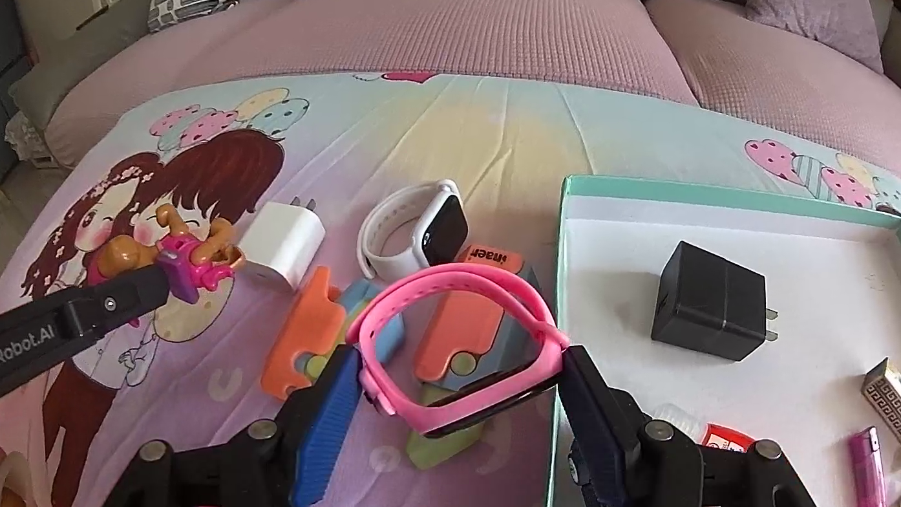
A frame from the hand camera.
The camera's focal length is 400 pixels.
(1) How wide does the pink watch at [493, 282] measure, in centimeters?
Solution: roughly 6.0 cm
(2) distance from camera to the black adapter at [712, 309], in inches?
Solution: Looks like 5.6 in.
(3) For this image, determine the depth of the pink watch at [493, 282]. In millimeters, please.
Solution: 124 mm from the camera.
